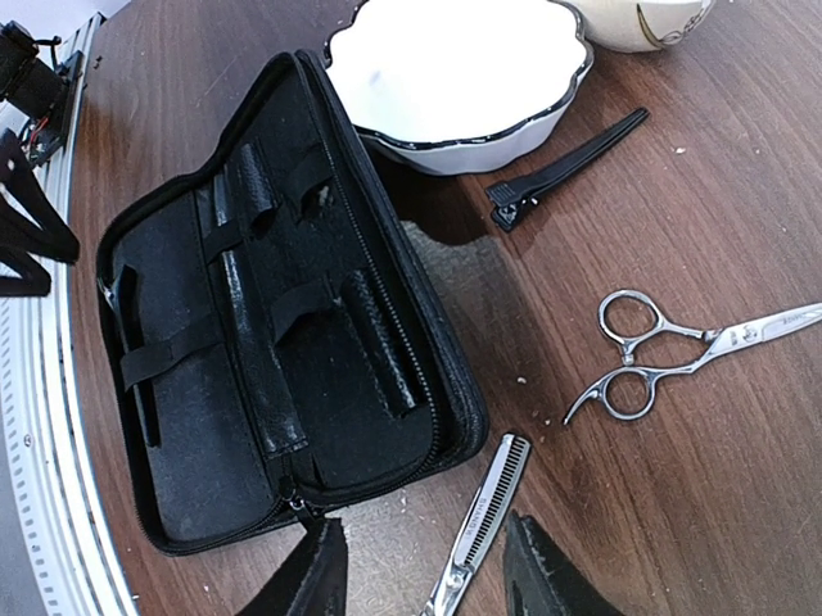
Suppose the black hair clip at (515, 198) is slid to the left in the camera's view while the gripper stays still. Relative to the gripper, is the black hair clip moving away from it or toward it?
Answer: Toward it
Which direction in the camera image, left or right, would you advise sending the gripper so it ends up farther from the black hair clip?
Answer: Left
